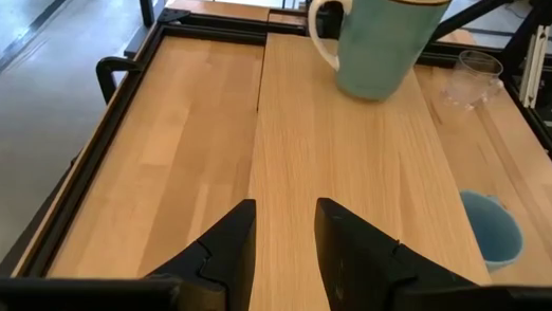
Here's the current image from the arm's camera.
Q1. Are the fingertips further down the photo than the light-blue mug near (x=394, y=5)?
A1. yes

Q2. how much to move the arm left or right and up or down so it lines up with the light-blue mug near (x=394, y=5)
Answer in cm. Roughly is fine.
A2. right by 11 cm, up by 8 cm

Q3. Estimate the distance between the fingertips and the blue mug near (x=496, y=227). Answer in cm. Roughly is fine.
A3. 38 cm

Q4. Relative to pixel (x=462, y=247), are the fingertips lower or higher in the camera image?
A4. higher

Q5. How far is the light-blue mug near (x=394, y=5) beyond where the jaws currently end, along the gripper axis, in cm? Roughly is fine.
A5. 23 cm

